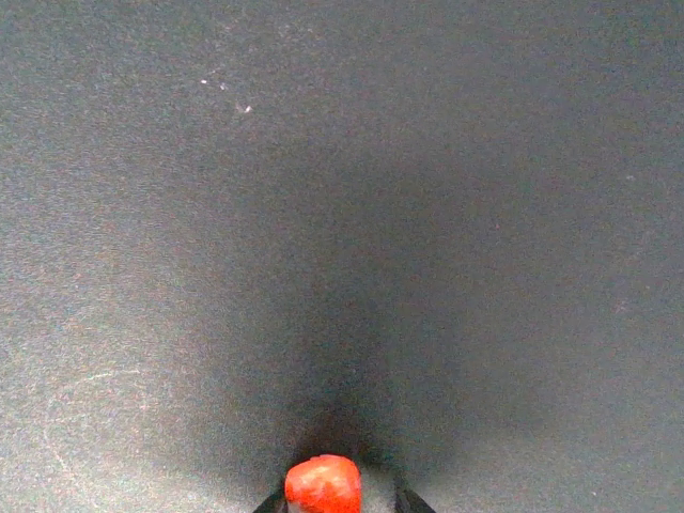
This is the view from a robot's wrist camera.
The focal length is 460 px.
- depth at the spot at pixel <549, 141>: 10.3 cm
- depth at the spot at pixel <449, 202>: 10.3 cm
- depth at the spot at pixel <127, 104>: 9.4 cm
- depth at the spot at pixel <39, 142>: 9.4 cm
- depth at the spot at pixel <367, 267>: 10.3 cm
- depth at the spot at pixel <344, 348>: 10.5 cm
